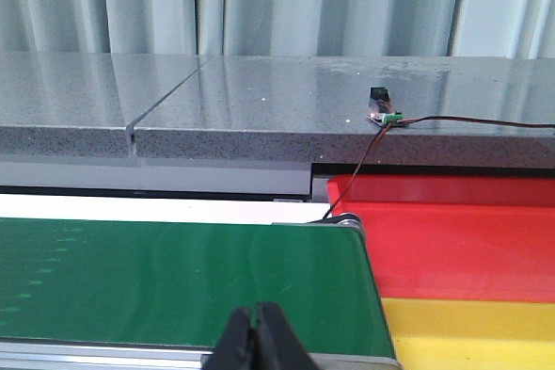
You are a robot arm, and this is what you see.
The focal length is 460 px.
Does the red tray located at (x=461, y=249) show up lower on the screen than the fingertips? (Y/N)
N

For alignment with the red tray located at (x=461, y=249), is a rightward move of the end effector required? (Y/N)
Y

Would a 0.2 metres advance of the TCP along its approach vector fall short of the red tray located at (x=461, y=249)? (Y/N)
Y

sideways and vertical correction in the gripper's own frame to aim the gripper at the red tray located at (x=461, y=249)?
right 0.215 metres, down 0.135 metres

